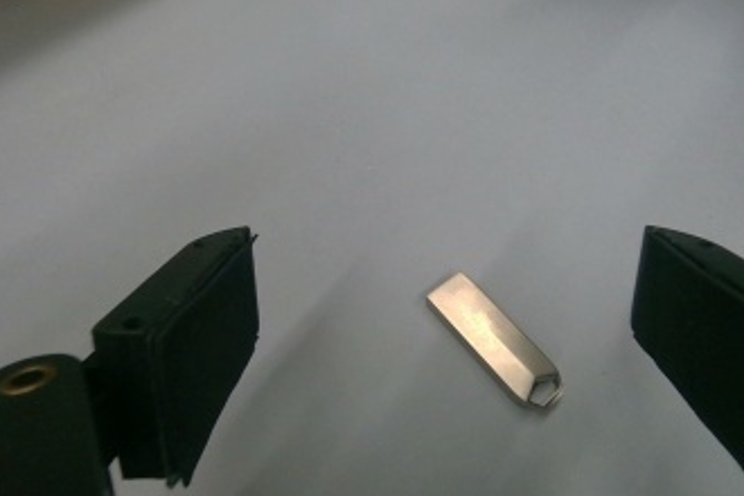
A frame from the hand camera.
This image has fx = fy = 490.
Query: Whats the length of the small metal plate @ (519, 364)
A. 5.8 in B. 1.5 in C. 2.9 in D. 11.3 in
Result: B. 1.5 in
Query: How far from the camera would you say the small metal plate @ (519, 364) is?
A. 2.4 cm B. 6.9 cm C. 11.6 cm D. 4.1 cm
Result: C. 11.6 cm
